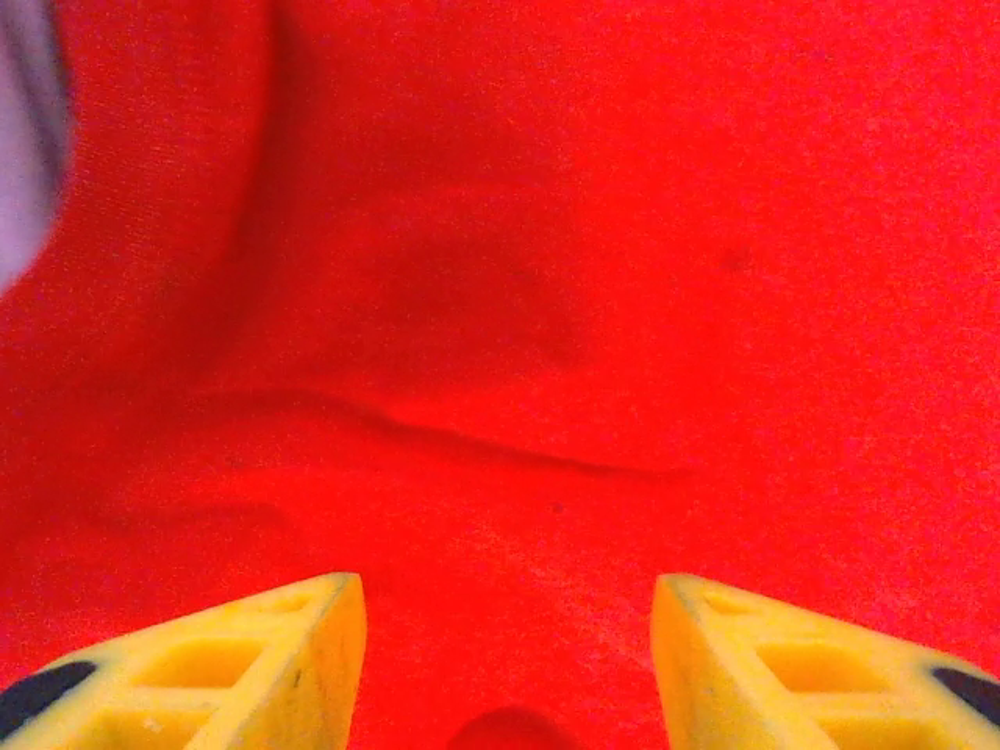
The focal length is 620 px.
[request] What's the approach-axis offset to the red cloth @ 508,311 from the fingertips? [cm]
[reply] 6.9 centimeters forward.
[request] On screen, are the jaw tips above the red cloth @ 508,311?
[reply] No.
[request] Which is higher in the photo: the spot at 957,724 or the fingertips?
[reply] The fingertips.
